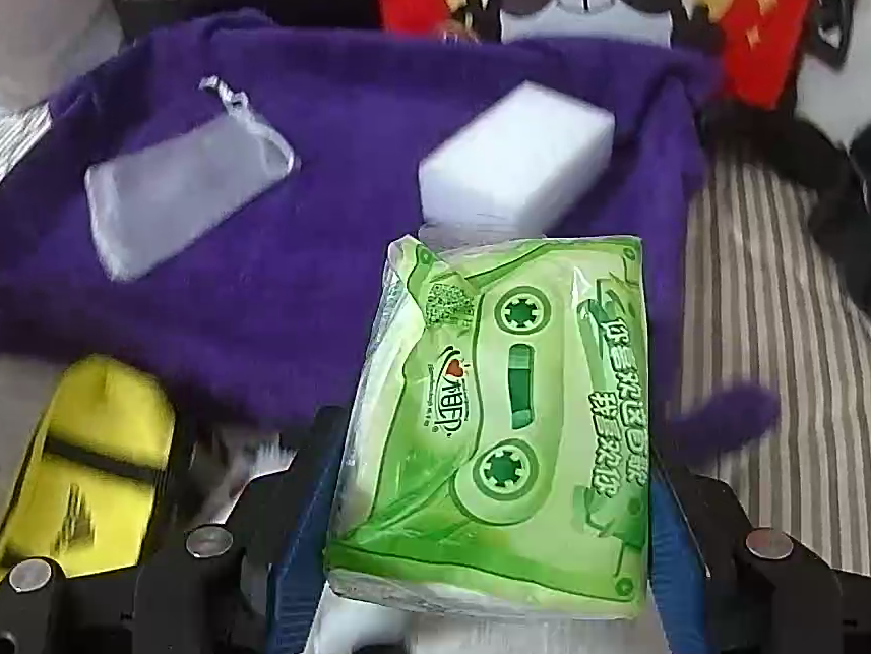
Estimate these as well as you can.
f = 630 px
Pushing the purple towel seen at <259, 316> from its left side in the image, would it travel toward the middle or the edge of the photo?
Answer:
the middle
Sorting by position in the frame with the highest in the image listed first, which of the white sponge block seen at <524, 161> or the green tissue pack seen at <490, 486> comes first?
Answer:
the white sponge block
